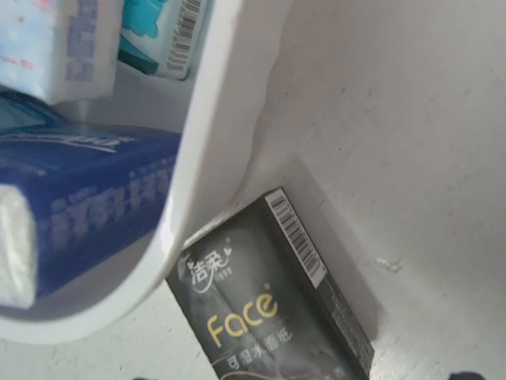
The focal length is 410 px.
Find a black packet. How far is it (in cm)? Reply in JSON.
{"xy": [276, 329], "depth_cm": 12.8}
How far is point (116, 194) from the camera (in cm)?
10.7
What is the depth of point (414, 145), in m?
0.13
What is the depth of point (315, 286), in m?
0.13
